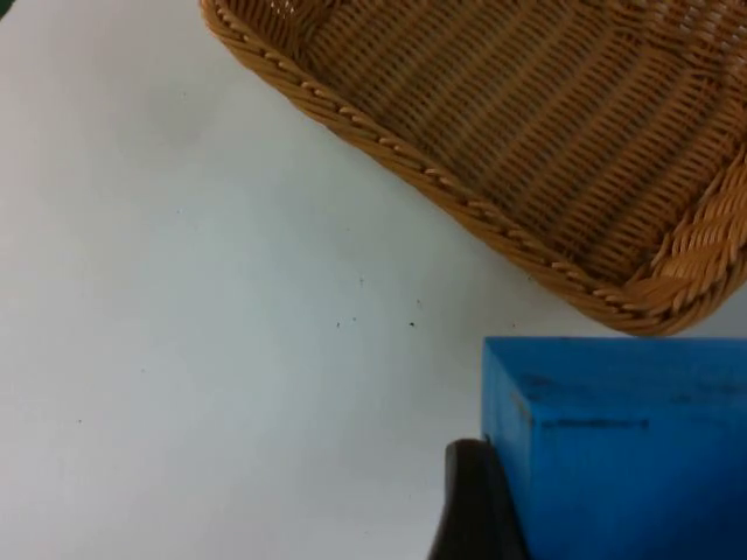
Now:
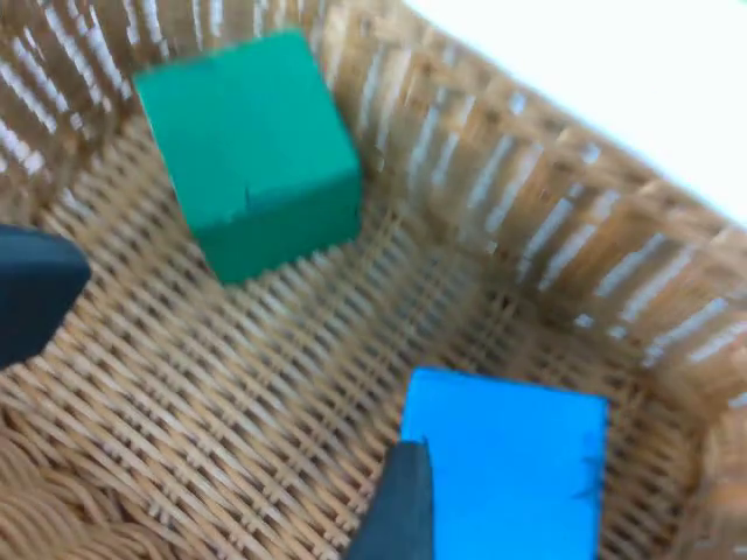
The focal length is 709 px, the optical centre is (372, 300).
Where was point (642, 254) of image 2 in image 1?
out of view
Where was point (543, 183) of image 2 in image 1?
out of view
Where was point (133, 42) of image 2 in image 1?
out of view
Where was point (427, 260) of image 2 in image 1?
[580, 13]
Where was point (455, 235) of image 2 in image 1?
out of view
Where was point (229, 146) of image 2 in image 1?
out of view
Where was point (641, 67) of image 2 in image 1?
out of view
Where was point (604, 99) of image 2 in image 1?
out of view
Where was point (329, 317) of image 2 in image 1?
[519, 47]
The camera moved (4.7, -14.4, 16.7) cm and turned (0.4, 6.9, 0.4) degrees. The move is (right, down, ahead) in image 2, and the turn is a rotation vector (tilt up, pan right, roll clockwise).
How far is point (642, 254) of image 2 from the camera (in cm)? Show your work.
In image 1: out of view, so can't triangulate
Depth ≈ 20.3 cm
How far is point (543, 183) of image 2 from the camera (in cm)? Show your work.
In image 1: out of view, so can't triangulate
Depth ≈ 20.8 cm
